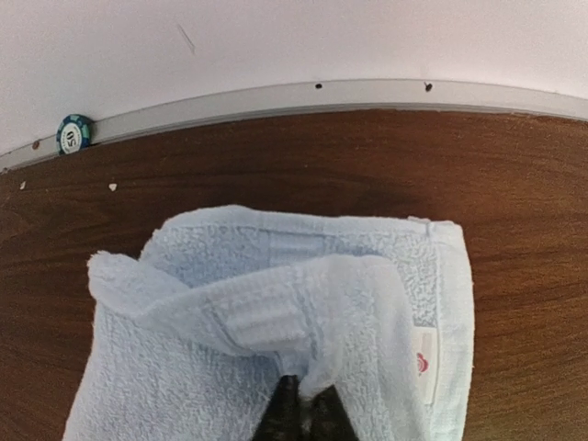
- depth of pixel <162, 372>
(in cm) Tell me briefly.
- 8.7 cm from the camera.
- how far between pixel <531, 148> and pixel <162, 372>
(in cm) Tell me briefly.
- Roughly 19.8 cm.
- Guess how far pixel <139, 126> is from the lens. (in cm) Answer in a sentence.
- I'd say 18.6 cm.
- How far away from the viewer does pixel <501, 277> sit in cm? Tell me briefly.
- Around 11.8 cm.
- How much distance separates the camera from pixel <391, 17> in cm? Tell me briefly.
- 13.0 cm from the camera.
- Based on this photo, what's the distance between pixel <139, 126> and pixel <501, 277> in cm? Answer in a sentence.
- My estimate is 23.2 cm.
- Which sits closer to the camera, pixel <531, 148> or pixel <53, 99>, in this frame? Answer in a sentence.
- Pixel <531, 148> is nearer.
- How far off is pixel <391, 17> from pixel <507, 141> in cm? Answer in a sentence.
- It's about 8.9 cm.
